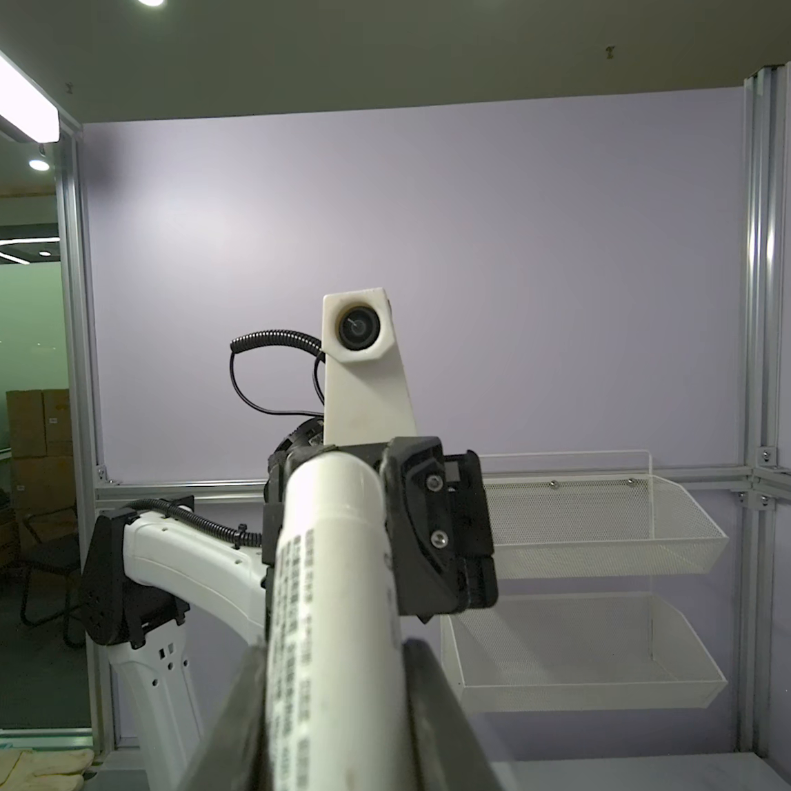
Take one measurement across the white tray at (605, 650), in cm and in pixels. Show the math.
Actual size ≈ 16.4 cm
Edge pixels: (582, 594), (585, 710)
Apparent size = √((585 − 582)² + (710 − 594)²) = 116 px
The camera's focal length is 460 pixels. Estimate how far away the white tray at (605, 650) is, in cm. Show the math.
Depth = focal length × actual size ÷ apparent size = 460 × 16.4 ÷ 116 = 65.0 cm
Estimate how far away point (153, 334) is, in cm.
74.7
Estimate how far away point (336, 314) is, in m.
0.232
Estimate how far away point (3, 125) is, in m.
0.633
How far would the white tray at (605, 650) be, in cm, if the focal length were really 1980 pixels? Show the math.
Depth = focal length × actual size ÷ apparent size = 1980 × 16.4 ÷ 116 = 279.9 cm
